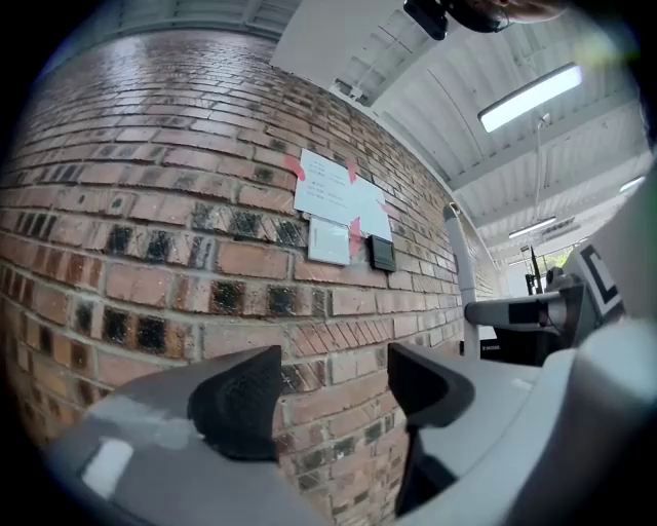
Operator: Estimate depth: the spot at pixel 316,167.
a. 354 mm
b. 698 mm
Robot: a
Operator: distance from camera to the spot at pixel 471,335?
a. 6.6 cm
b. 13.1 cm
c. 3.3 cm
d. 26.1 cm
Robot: b
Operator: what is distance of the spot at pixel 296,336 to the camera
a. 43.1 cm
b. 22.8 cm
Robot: b
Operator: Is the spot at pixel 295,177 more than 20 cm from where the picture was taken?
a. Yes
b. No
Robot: a
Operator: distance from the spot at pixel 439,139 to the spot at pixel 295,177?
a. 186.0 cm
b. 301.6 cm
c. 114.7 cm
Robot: a
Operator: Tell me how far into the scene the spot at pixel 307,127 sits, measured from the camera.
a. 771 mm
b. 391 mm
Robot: b
